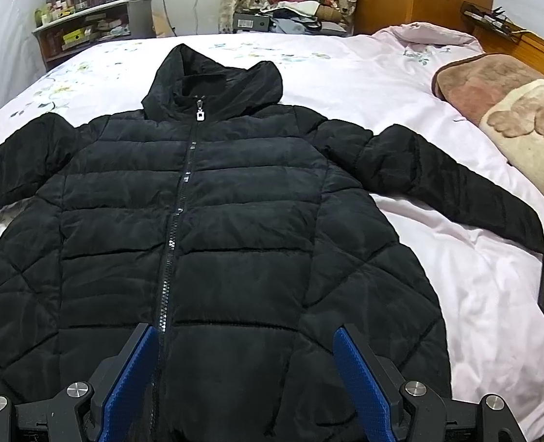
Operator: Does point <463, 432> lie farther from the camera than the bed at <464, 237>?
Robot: no
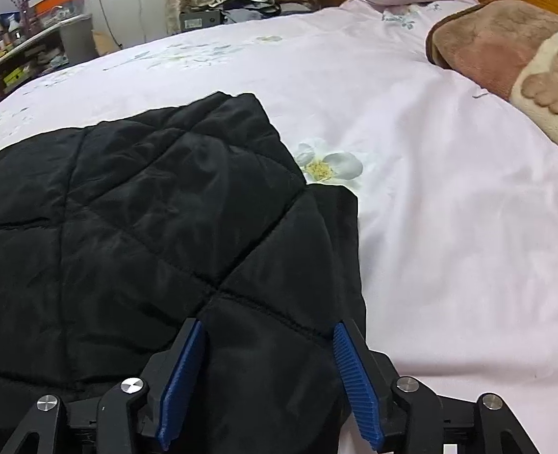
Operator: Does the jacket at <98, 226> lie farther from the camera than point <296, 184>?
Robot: no
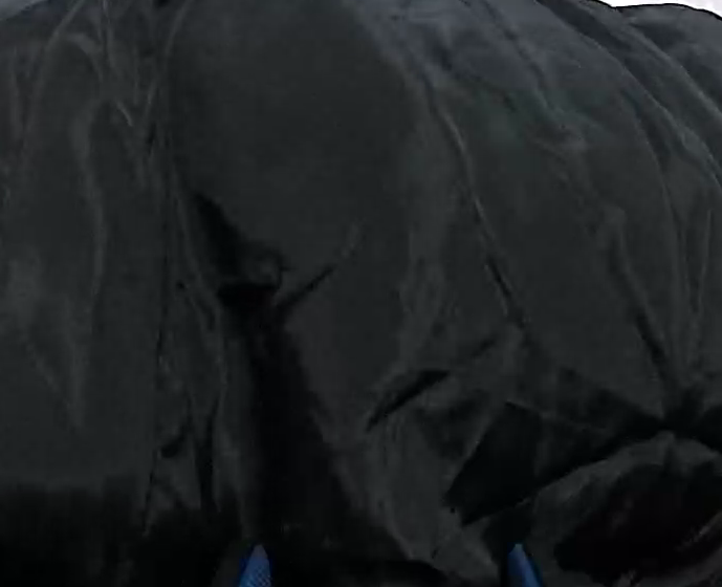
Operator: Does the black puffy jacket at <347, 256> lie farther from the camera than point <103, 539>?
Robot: yes
